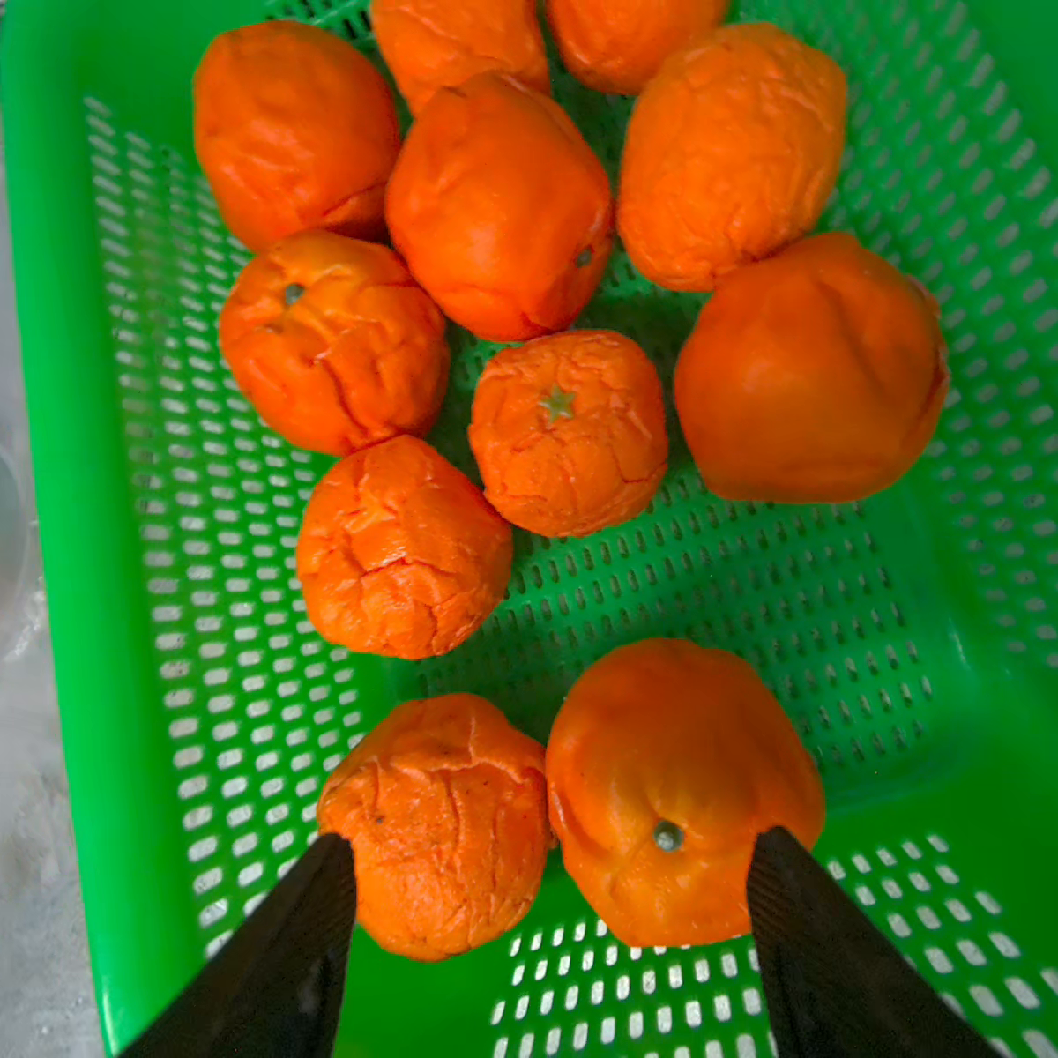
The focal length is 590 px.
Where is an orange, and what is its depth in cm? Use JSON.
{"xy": [736, 126], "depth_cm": 15.8}
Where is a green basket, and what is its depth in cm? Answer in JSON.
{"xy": [1054, 644], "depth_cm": 15.6}
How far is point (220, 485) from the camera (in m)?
0.19
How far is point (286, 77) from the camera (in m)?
0.19
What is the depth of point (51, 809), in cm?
25.0
